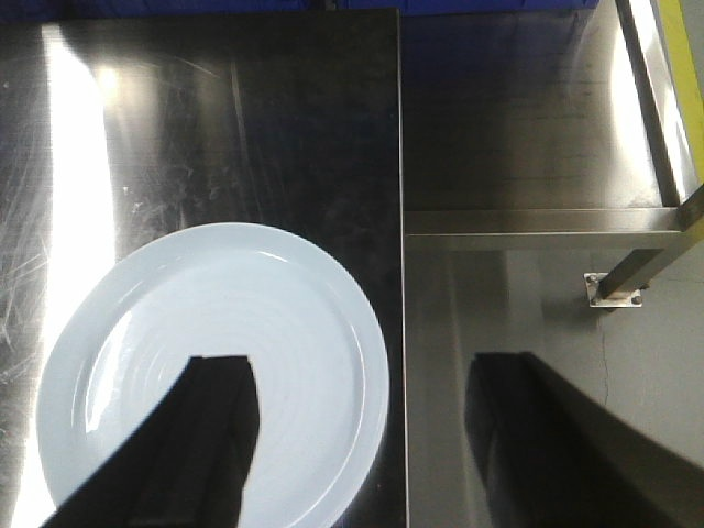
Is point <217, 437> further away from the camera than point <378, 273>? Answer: no
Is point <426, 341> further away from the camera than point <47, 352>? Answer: yes
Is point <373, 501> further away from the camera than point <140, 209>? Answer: no
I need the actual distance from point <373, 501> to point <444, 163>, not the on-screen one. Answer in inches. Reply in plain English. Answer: The distance separating point <373, 501> and point <444, 163> is roughly 25.6 inches.
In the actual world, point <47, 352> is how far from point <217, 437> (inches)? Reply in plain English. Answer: Between point <47, 352> and point <217, 437>, the distance is 10.7 inches.
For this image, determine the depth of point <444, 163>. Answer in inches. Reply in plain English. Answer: The distance from the camera to point <444, 163> is 33.6 inches.
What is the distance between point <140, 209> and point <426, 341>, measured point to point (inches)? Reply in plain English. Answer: The actual distance between point <140, 209> and point <426, 341> is close to 33.2 inches.
